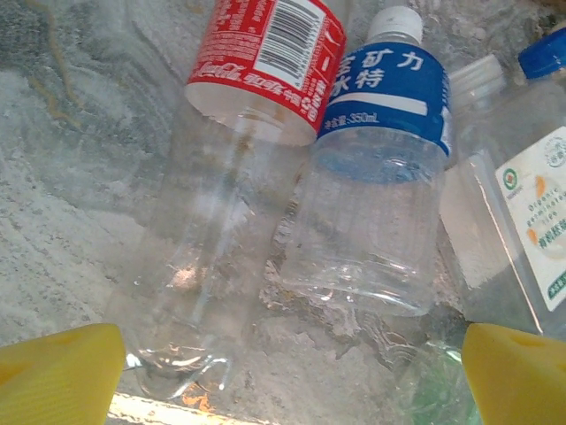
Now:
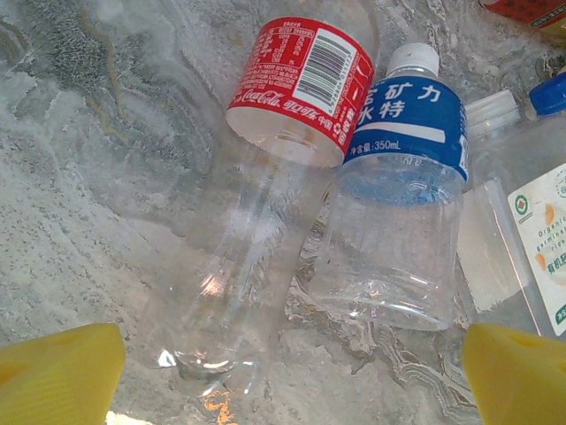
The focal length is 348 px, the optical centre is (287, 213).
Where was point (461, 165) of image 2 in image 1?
[443, 139]
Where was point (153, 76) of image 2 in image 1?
[103, 52]
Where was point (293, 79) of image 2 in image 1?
[254, 49]
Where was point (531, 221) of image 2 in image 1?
[521, 196]
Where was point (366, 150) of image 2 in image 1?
[341, 124]
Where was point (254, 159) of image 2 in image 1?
[218, 139]
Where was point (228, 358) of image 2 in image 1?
[200, 354]
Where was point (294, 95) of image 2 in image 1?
[255, 67]
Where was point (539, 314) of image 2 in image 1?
[530, 291]
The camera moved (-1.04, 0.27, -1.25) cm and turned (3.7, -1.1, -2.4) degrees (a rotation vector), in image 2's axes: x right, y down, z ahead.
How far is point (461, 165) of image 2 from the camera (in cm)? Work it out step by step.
Match in image 1: (443, 139)
Lens distortion: small
With the camera's turn undone = (443, 139) rotated by (-3.7, 1.1, 2.4) degrees = (452, 168)
Disparity in x = 452 − 461 = -9 px, too small to triangulate
Estimated depth ≈ 16.5 cm
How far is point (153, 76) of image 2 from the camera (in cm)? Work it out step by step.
Match in image 1: (103, 52)
Lens distortion: small
With the camera's turn undone = (103, 52) rotated by (-3.7, 1.1, 2.4) degrees = (123, 73)
Disparity in x = 123 − 153 = -30 px
Pixels from centre = 123 − 287 = -164 px
Depth = (focal length × move right − pixels from centre × move ahead) / disparity = (348 × (-1.04) − (-164) × (-1.25)) / (-30) = (-361.92 − 205) / (-30) = -566.92 / (-30) = 18.9 cm
